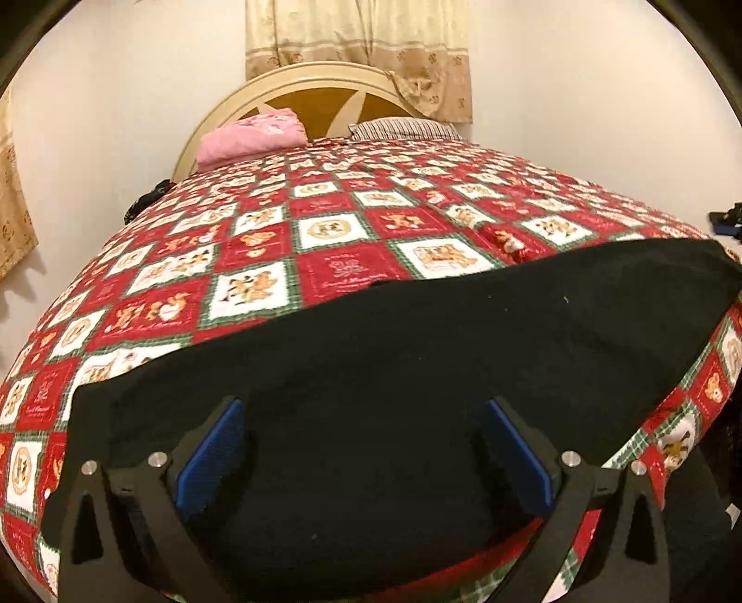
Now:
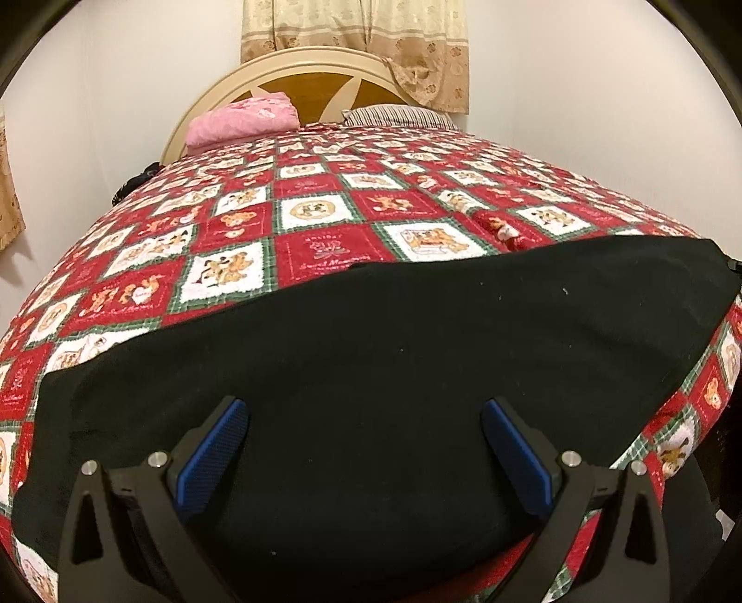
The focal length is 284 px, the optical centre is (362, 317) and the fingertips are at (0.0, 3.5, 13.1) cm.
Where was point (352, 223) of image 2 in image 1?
[368, 242]
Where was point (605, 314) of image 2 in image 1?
[606, 320]
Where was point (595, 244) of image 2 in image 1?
[596, 251]
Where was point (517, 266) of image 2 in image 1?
[522, 276]
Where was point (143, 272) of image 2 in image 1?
[168, 290]
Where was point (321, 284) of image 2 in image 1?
[342, 301]
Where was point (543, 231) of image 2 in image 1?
[546, 241]
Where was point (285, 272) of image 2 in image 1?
[309, 290]
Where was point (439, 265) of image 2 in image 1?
[450, 280]
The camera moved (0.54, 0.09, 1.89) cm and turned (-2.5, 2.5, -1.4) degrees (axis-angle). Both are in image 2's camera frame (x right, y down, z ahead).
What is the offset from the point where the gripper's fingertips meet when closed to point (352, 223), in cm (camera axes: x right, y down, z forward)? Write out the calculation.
Same point in image 1: (368, 242)
Lens distortion: small
Without the rotation = (368, 242) rotated by (2.5, -2.5, 1.4) degrees = (358, 229)
Shift in x = 358 - 352 = 6 px, too small to triangulate
Estimated depth ≈ 27.3 cm
Right of the camera ≈ -0.9 cm
Down from the camera ≈ -9.4 cm
From the fingertips = (right, down, depth) - fingertips = (-0.9, -9.4, 27.3) - (0.0, 3.5, 13.1) = (-0.9, -12.9, 14.2) cm
Would the fingertips close on that exact spot? no
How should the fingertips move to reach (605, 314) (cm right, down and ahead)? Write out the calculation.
Same point in image 1: (606, 320)
Lens distortion: too large to triangulate
Estimated depth ≈ 13.8 cm
Right of the camera ≈ 16.4 cm
Down from the camera ≈ -0.2 cm
From the fingertips = (right, down, depth) - fingertips = (16.4, -0.2, 13.8) - (0.0, 3.5, 13.1) = (16.4, -3.7, 0.7) cm
Would the fingertips close on that exact spot? no
